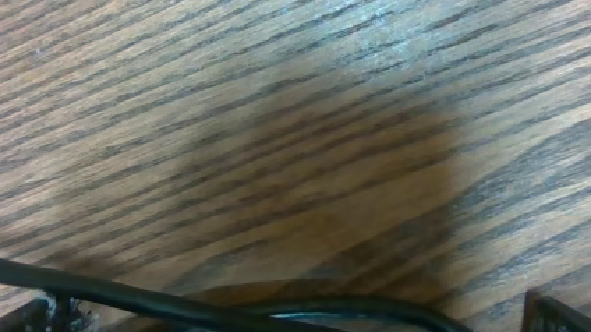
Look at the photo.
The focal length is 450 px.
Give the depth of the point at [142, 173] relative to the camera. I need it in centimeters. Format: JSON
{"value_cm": 10.5}
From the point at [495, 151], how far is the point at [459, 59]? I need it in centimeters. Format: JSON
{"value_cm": 2.1}
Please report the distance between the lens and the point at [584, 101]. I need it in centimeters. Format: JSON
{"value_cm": 9.2}
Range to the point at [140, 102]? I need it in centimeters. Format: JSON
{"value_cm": 10.4}
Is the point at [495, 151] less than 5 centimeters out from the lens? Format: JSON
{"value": false}
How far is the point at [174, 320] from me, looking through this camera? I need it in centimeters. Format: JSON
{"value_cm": 10.5}
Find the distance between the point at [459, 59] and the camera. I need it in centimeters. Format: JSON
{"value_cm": 9.5}
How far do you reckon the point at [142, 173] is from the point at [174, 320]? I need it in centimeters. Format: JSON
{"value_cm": 3.4}
